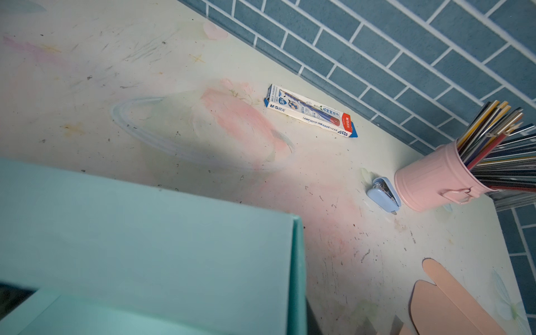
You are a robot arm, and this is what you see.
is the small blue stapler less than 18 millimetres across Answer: no
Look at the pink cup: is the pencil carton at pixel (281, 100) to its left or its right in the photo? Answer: left
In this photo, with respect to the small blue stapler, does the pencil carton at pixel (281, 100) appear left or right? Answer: left
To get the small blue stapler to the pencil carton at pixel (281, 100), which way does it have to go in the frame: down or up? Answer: up
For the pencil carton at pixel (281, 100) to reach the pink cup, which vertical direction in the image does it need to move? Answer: down
